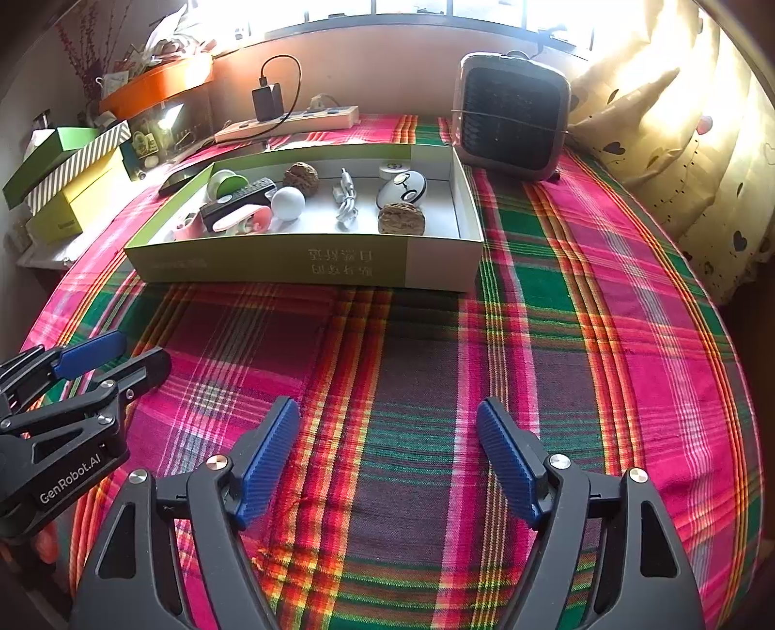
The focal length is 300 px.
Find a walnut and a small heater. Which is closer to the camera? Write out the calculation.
Walnut: pixel (399, 217), depth ≈ 17.4 cm
Small heater: pixel (509, 110), depth ≈ 21.1 cm
Depths: 17.4 < 21.1
Closer: walnut
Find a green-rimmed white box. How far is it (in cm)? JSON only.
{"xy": [313, 250], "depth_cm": 14.7}
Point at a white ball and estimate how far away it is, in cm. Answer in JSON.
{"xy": [289, 200], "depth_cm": 19.8}
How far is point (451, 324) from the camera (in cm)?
15.1
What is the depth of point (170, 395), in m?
0.12
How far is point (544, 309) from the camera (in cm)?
15.6
